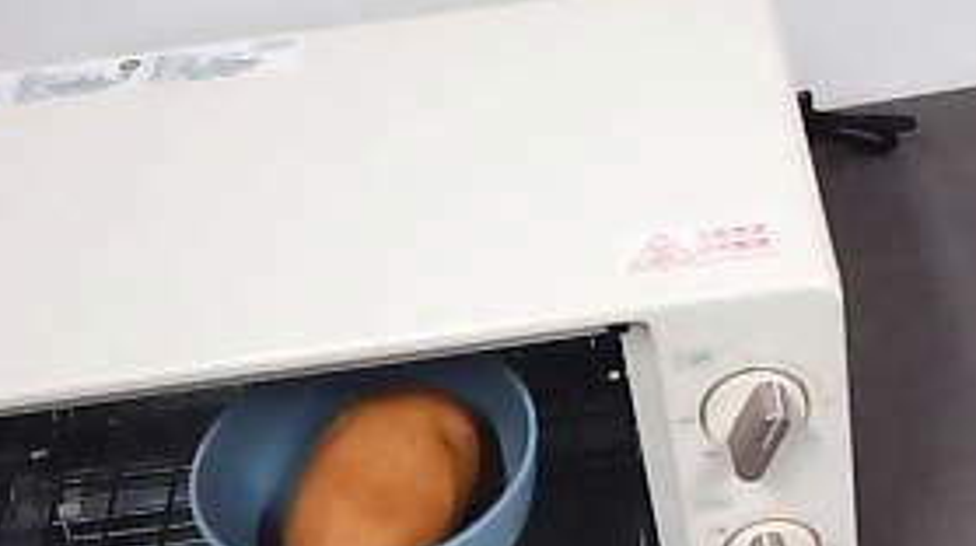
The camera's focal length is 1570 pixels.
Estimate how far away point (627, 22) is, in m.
0.63
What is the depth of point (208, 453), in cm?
56.2
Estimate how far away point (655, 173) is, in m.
0.55
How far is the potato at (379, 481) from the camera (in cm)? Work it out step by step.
True span: about 6.6 cm
Edges: (299, 481), (484, 481)
Span in pixels = 484 - 299 = 185 px
Distance = focal length * true span / span in pixels = 1570 * 6.6 / 185 = 56.0 cm
